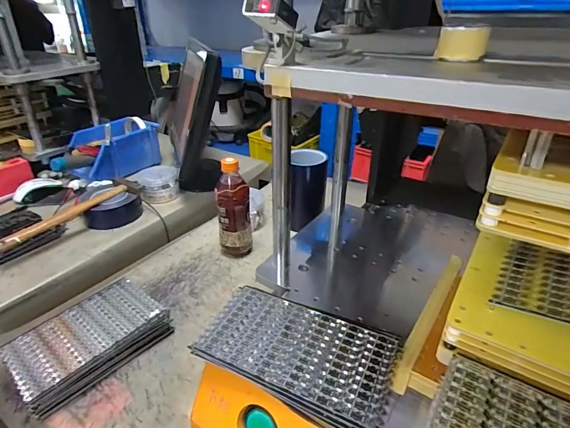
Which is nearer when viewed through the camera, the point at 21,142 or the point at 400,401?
the point at 400,401

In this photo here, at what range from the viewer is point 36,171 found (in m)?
1.07

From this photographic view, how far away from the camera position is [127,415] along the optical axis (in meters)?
0.45

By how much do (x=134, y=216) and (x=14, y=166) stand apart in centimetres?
44.0

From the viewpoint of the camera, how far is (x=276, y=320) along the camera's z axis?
45.0cm

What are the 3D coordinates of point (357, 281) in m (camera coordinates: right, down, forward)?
(0.160, 0.152, 0.869)

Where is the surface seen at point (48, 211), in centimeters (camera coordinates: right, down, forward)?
(-59.1, -0.5, 89.1)

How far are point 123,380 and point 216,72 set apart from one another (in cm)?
60.6

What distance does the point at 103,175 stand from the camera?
1.01m

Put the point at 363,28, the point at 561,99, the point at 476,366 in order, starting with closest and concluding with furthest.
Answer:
the point at 561,99
the point at 476,366
the point at 363,28

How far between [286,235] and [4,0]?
3.101 feet

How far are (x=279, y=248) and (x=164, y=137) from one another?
792 millimetres

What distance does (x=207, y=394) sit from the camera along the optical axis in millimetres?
420

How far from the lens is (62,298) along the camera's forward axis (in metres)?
0.67

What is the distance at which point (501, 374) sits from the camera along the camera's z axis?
340 mm

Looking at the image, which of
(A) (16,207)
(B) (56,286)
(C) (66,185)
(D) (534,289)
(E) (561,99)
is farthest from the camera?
(C) (66,185)

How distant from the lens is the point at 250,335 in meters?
0.43

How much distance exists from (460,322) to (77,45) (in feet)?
3.91

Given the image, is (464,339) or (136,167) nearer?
(464,339)

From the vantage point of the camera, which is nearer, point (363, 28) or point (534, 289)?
point (534, 289)

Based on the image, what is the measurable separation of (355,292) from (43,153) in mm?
939

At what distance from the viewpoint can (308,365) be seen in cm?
39.8

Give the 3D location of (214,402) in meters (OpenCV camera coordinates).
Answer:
(-0.079, 0.209, 0.414)
